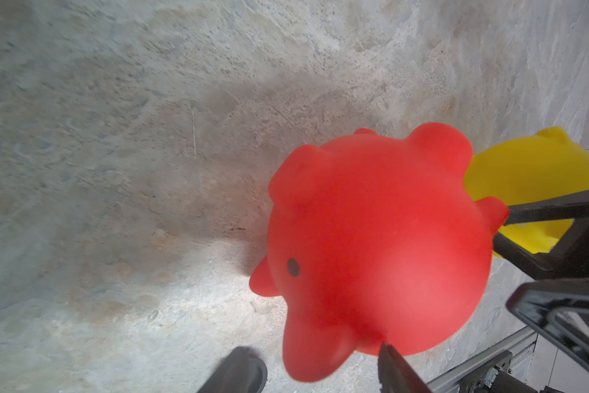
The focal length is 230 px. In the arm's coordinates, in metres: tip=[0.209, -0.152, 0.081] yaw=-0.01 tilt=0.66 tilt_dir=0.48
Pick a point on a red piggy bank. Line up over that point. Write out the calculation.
Red piggy bank: pixel (376, 264)
Going straight down, the gripper lands at: (315, 353)
Gap right in the picture ≈ 0.017 m
Gap up in the picture ≈ 0.036 m
Picture right, in the arm's axes = (cos(yaw), sin(yaw)) = (cos(-0.01), sin(-0.01)) = (1.000, -0.010)
Picture up, in the arm's axes = (-sin(yaw), cos(yaw)) = (0.010, 1.000)
Move = gap right × picture right + gap up × picture up = 0.017 × (1.000, -0.010) + 0.036 × (0.010, 1.000) = (0.017, 0.036) m
Target = tip + move = (0.209, -0.152) + (0.017, 0.036) = (0.226, -0.116) m
Distance to move = √(0.017² + 0.036²) = 0.040 m
Lined up already (within 0.02 m)? 0.040 ≥ 0.02, so no
